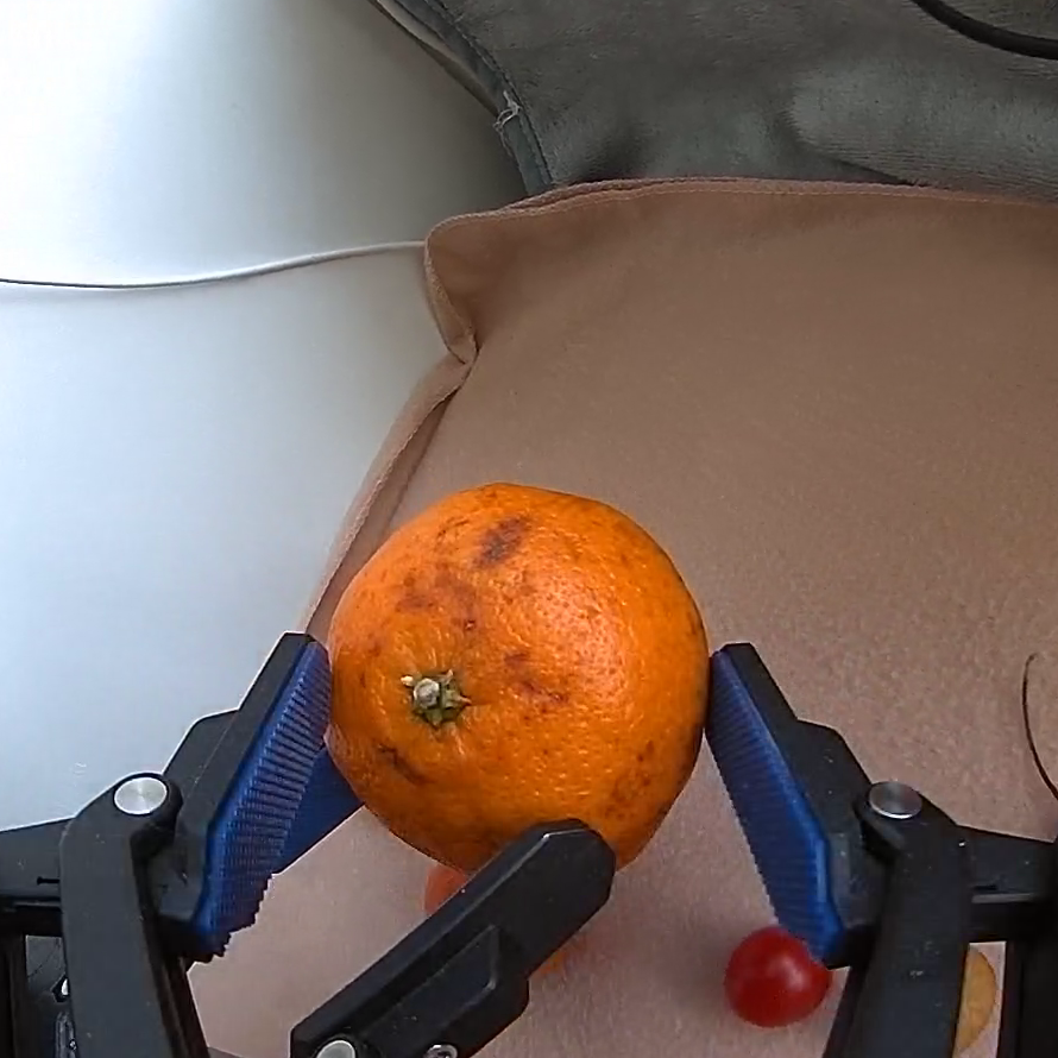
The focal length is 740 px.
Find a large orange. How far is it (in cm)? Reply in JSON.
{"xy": [518, 652], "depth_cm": 10.3}
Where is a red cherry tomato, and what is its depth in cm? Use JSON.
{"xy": [776, 984], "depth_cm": 12.0}
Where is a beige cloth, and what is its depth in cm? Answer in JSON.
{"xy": [921, 442], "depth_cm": 16.7}
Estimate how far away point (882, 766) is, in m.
0.143
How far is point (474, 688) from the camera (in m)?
0.102
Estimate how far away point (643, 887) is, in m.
0.167
